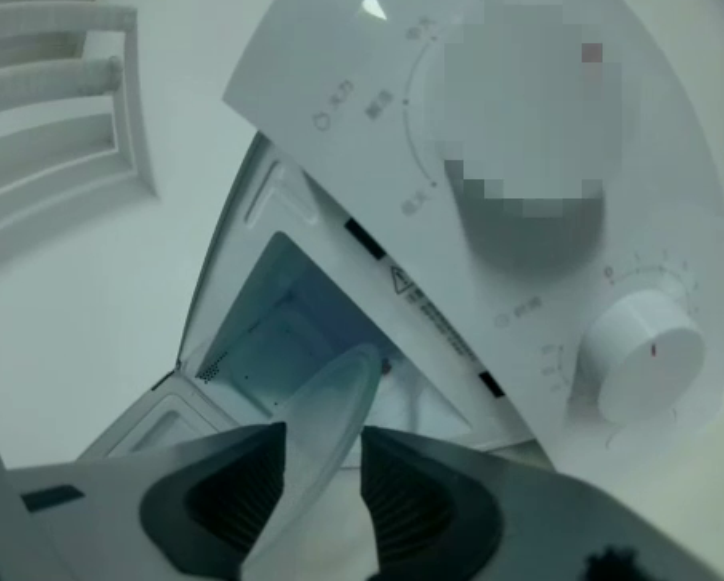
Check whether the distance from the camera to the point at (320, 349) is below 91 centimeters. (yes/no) yes
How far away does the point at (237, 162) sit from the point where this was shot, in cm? about 47.6 centimeters
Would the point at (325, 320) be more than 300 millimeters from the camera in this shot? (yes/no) yes
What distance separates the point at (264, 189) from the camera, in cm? about 10.8 centimeters
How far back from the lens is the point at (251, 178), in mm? about 106 millimeters
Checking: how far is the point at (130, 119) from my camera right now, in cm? about 50.3 centimeters
